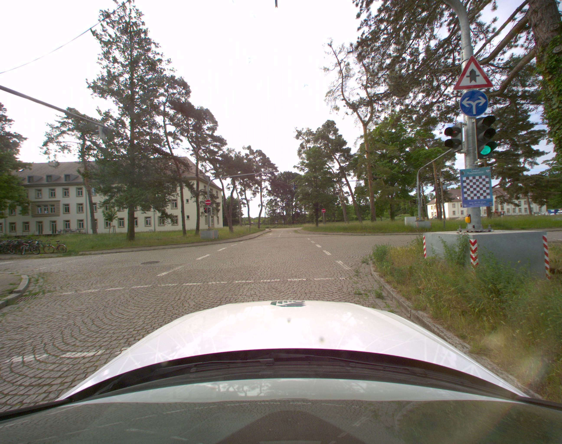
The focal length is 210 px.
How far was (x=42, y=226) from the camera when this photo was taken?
45.6 m

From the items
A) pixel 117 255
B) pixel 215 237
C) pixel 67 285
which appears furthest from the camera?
pixel 215 237

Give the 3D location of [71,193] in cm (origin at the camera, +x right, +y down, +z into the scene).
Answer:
(-4642, -592, 4565)

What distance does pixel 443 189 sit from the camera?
59244 millimetres

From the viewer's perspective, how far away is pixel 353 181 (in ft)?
70.2

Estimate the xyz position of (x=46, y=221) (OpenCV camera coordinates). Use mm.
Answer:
(-51905, 251, 45674)

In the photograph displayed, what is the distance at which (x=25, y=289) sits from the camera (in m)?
6.19

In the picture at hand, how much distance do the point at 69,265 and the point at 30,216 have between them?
187 ft

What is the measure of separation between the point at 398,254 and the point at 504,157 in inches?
1342

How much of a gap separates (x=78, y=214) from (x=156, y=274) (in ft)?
183

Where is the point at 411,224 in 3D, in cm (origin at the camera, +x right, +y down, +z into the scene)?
(1317, 39, 2189)

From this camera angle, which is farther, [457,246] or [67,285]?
[67,285]

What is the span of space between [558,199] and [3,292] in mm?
114956

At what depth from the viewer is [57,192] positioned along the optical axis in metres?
45.7

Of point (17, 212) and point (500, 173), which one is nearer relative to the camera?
point (500, 173)

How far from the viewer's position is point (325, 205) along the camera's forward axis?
33.6 metres

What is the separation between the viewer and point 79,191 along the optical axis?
150 feet

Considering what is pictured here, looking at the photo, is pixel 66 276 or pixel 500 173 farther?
pixel 500 173

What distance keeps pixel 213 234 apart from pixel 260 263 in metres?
14.9

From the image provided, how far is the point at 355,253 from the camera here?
971 centimetres

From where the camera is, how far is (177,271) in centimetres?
740

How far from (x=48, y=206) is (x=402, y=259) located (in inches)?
2661

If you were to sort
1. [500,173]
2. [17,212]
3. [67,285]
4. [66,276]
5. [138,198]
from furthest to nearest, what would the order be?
[17,212] → [500,173] → [138,198] → [66,276] → [67,285]
